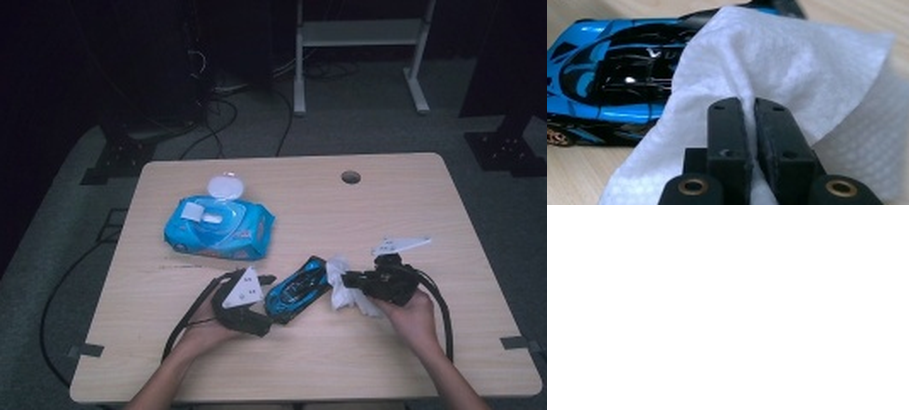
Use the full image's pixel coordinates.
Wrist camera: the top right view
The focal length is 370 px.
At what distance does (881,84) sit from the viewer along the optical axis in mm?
160

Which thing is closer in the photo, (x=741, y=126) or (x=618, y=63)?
(x=741, y=126)

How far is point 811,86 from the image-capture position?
11.7cm

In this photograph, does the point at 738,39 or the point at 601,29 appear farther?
the point at 601,29

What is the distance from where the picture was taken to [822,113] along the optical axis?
0.119 meters

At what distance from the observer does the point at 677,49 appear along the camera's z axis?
0.520 feet

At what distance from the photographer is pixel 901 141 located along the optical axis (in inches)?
5.51

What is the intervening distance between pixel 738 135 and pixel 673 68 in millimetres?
79

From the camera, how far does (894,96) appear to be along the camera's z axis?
0.157 m

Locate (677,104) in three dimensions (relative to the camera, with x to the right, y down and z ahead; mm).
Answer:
(-16, 1, 112)

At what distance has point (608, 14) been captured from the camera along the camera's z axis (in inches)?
9.21

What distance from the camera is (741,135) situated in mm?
83

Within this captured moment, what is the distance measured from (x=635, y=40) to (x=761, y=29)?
2.93 inches

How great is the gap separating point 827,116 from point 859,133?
0.021m

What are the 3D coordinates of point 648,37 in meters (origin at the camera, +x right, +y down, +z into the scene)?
(-0.037, -0.030, 0.167)

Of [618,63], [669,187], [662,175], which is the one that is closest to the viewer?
[669,187]

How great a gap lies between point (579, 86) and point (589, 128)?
0.071ft

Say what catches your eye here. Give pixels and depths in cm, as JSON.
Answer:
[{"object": "white wipe", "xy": [790, 76], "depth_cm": 11.7}]
